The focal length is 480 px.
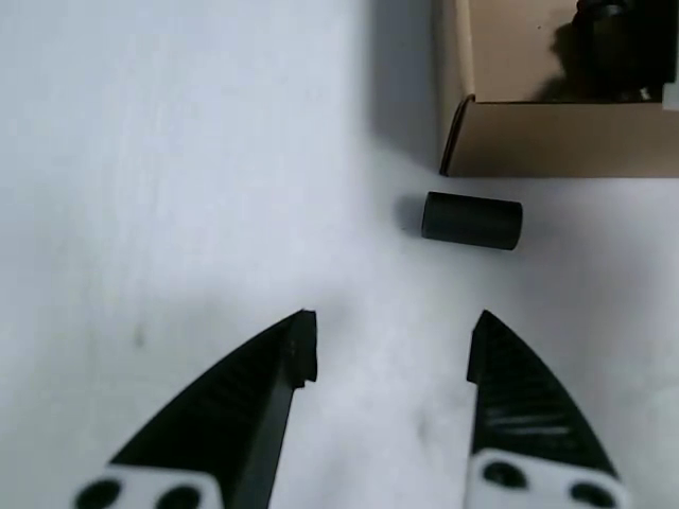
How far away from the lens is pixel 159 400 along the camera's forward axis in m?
0.172

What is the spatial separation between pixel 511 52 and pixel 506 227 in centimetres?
9.9

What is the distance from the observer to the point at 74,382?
0.176 metres

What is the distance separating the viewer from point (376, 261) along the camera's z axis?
0.613 feet

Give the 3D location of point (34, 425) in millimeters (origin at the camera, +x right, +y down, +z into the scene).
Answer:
(-109, 61, 171)

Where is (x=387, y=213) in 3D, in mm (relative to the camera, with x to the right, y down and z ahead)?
(19, -16, 194)

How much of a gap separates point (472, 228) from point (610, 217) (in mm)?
59

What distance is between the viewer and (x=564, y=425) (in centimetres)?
8.7

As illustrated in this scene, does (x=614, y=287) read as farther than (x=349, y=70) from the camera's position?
No

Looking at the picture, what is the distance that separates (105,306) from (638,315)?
0.199 metres

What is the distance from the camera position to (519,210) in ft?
0.585

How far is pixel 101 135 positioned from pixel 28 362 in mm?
100

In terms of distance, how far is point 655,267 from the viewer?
18.2 centimetres

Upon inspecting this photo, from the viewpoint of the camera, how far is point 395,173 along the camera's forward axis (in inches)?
7.90

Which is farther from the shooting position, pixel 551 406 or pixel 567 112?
pixel 567 112

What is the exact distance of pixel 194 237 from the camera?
0.194m

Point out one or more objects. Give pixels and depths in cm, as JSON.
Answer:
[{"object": "loose sleeve", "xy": [472, 220], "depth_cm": 17.8}]
